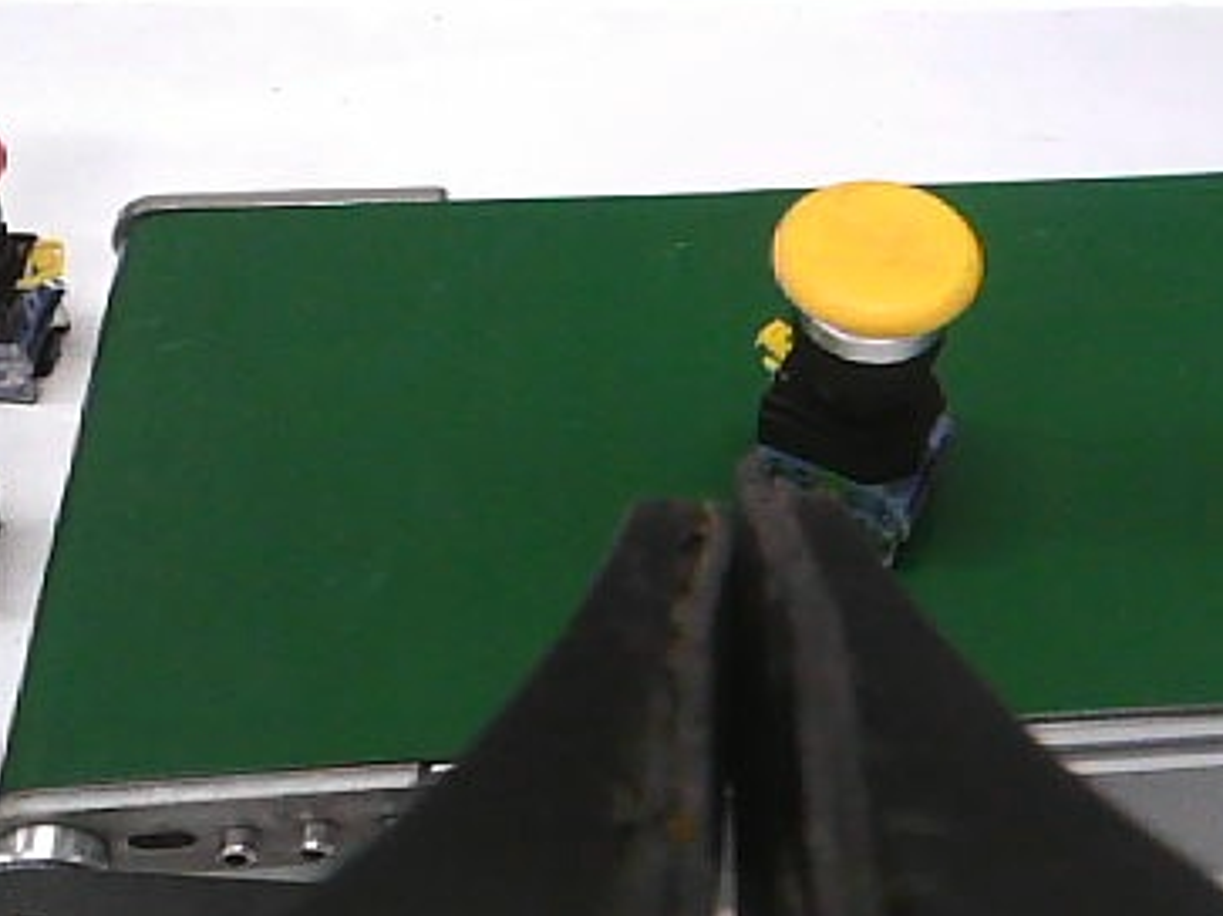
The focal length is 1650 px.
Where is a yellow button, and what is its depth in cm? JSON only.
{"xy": [874, 254], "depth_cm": 30.2}
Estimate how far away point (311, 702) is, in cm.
31.2
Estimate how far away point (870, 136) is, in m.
0.540
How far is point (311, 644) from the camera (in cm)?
32.1
